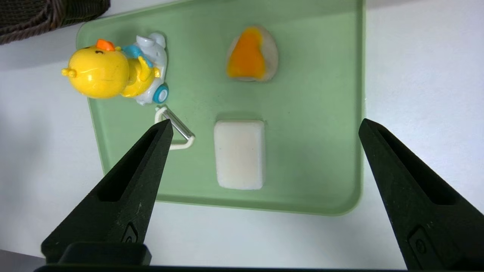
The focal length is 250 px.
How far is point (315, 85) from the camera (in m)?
0.28
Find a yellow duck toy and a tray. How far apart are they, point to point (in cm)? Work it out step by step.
Yellow duck toy: at (106, 73), depth ≈ 23.7 cm
Tray: at (306, 104), depth ≈ 28.3 cm
Difference across the image ≈ 20.7 cm
Depth difference = 28.3 - 23.7 = 4.6 cm
Distance = √(difference across the image² + depth difference²) = √(20.7² + 4.6²) = 21.2 cm
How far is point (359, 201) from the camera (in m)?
0.29
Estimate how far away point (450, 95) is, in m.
0.24
